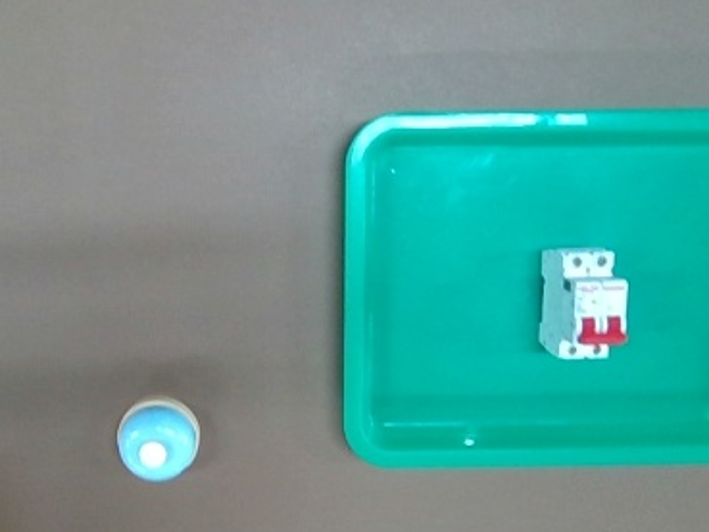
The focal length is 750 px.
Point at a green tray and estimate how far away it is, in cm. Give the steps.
Pixel: (698, 196)
Edges: (580, 114), (580, 463)
Span in the image = 463 - 114 = 349 px
Physical span: about 26.1 cm
Distance = focal length * physical span / span in the image = 750 * 26.1 / 349 = 56.1 cm
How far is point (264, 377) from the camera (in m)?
0.587
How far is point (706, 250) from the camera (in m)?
0.561
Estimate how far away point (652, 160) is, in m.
0.546
